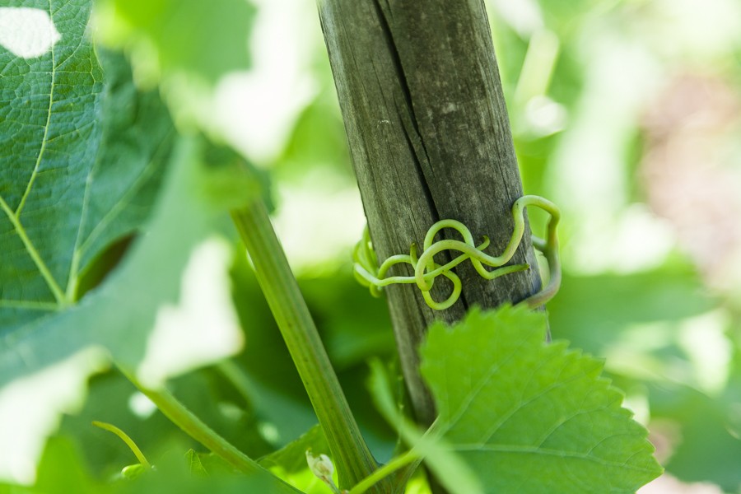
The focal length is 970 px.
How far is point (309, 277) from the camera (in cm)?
51.5
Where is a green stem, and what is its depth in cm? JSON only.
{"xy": [126, 440], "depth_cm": 35.7}
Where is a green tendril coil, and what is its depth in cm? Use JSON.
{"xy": [468, 251], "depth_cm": 32.8}
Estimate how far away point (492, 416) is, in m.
0.32
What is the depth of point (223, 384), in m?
0.48
